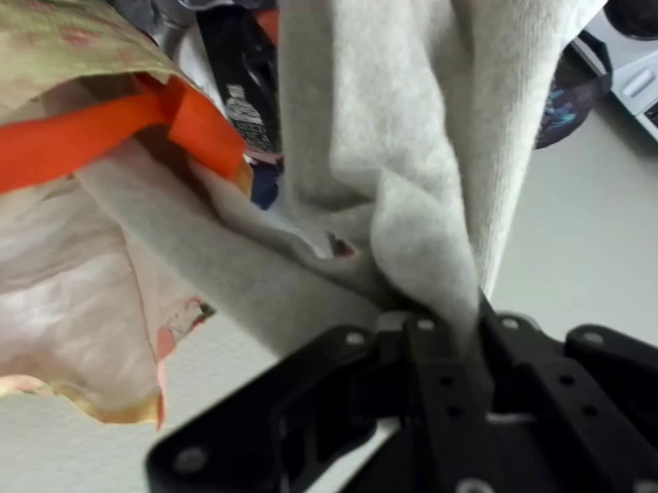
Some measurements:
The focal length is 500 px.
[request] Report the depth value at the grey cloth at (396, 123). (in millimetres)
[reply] About 158mm from the camera.
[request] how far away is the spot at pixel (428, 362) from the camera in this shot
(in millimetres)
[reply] 103mm, roughly.
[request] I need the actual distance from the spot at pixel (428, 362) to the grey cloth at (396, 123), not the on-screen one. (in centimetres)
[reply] Approximately 8.4cm.
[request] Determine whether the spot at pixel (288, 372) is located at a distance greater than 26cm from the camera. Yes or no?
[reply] No.
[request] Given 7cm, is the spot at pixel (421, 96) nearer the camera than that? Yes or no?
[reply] No.
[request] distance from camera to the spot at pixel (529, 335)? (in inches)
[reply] 4.8in, roughly.
